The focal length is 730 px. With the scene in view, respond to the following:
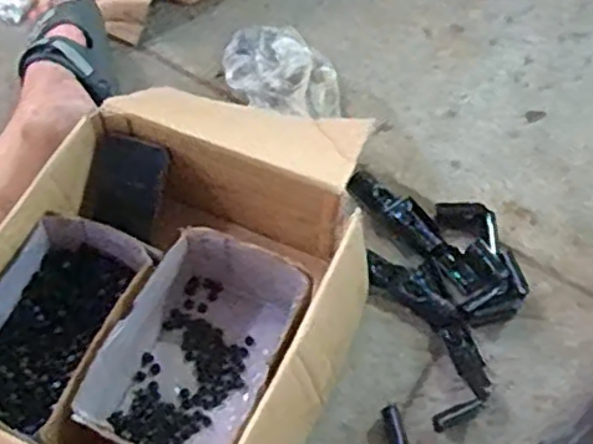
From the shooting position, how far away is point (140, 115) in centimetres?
74.2

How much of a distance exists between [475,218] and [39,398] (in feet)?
1.619

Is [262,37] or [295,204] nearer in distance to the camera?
[295,204]

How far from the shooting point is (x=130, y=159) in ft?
2.642

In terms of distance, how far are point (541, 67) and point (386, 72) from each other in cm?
19.6

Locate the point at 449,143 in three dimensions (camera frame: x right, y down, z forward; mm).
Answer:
(185, -95, 884)

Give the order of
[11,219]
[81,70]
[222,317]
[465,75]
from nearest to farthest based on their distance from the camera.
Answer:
[11,219] → [222,317] → [81,70] → [465,75]

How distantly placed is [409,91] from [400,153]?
0.100 metres

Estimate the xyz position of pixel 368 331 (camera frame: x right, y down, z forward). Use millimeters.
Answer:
(76, 116, 764)

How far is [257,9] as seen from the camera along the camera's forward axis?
0.987m

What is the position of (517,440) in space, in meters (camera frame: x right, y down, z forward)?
(0.217, 0.215, 0.709)

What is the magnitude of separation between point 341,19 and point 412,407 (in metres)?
0.526

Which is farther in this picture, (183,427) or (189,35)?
(189,35)

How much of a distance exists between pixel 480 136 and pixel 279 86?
250 mm

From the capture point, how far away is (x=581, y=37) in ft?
3.116

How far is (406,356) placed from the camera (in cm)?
75.5

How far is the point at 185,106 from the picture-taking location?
2.654ft

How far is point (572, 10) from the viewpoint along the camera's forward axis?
96.9 cm

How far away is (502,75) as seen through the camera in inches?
36.55

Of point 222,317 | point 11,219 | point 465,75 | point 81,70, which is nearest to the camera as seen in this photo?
point 11,219

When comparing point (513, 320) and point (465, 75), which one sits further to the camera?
point (465, 75)

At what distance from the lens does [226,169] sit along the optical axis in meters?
0.727

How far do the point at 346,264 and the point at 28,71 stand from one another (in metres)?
0.426
